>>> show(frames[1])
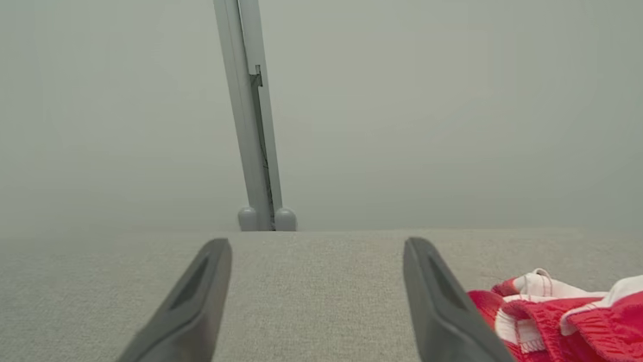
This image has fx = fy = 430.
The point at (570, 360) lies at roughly 23.2 centimeters from the camera.
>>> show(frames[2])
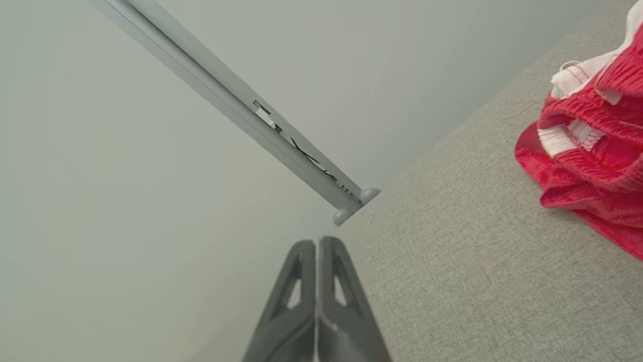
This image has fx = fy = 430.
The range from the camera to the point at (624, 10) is 37.0 centimeters.
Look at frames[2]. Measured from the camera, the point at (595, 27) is 38.8 centimeters away.
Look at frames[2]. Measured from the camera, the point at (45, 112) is 76.5 centimeters away.
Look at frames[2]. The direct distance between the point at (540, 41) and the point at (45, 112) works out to 85.7 centimeters.
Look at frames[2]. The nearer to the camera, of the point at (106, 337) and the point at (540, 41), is the point at (540, 41).
